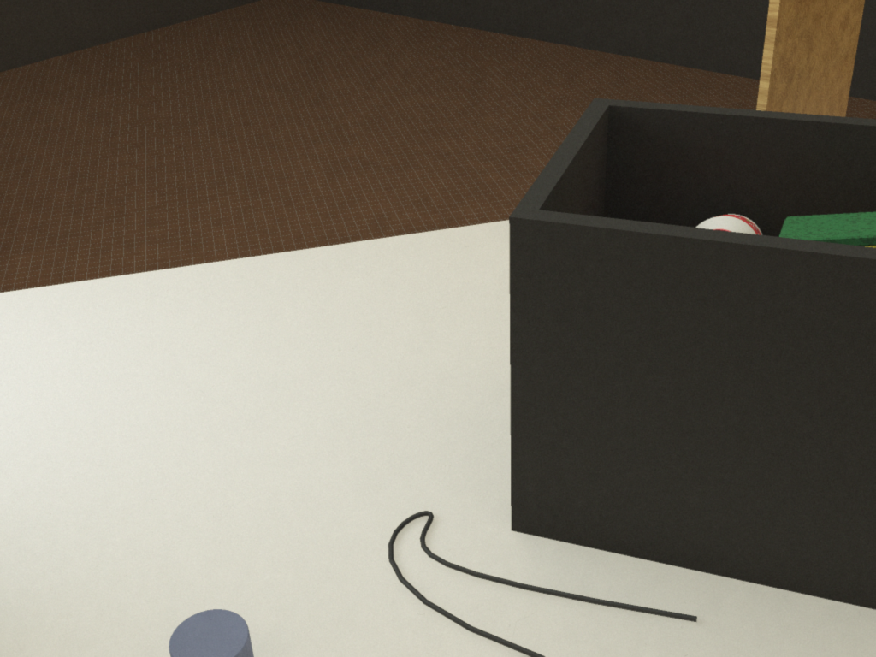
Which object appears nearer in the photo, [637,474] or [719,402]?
[719,402]

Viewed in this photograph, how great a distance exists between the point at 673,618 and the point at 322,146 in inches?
103.87

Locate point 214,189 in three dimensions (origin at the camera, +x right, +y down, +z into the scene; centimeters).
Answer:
(-61.6, -38.3, 283.7)

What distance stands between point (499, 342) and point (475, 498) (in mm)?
198

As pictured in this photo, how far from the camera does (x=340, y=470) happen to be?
2.360 feet

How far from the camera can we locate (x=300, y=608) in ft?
1.998

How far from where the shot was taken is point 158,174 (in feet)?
9.682

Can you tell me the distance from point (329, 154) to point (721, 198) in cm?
242.4

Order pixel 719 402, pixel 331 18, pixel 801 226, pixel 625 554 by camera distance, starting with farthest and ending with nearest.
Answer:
pixel 331 18, pixel 625 554, pixel 801 226, pixel 719 402

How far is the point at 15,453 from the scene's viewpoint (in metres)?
0.751

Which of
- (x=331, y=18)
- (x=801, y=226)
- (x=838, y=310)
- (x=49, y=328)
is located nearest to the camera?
(x=838, y=310)

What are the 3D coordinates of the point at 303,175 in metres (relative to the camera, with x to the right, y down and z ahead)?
(-0.379, -0.429, 2.895)

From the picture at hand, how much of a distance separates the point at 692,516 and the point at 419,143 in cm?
256.9

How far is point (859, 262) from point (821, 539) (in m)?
0.174

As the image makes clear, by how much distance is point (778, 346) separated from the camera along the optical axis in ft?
1.736

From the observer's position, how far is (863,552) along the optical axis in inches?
22.58

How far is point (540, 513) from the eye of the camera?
2.111 feet

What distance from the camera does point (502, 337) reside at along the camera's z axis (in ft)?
2.829

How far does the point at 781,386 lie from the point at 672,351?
5.8cm

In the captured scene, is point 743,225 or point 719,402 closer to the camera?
point 719,402

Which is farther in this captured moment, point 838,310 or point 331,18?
point 331,18

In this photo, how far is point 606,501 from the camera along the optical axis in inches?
24.40

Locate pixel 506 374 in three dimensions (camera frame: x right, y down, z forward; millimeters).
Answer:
(54, 36, 814)
